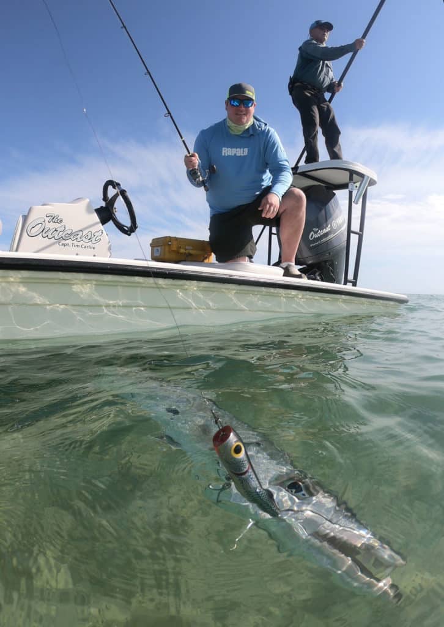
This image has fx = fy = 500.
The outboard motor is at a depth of 3.6 m.
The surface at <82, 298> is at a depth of 2.3 m.
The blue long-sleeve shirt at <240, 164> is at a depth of 2.9 m.
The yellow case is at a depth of 3.0 m.
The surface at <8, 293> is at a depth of 2.1 m.
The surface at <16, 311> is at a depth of 2.2 m.
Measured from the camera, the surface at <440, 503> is 1.2 m away.
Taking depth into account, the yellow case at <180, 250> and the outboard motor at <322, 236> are 1.2 m apart.
